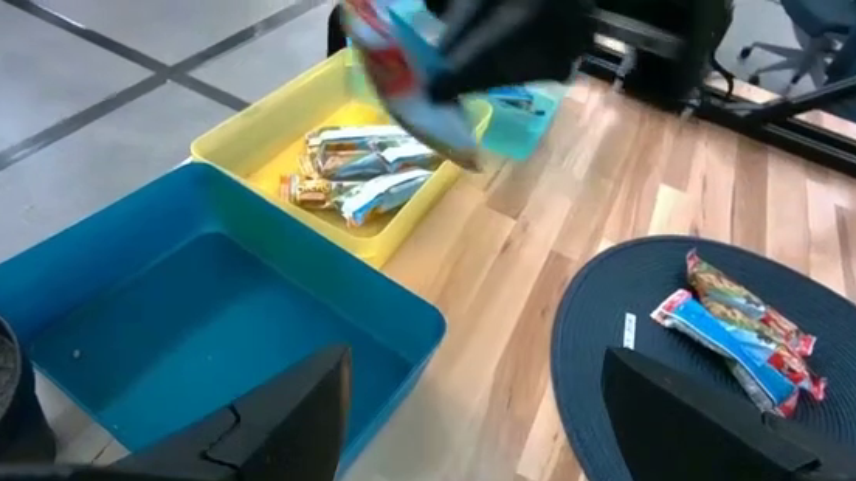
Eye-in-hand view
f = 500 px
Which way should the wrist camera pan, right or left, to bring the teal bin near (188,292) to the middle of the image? left
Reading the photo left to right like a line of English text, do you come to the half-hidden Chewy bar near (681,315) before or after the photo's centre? after
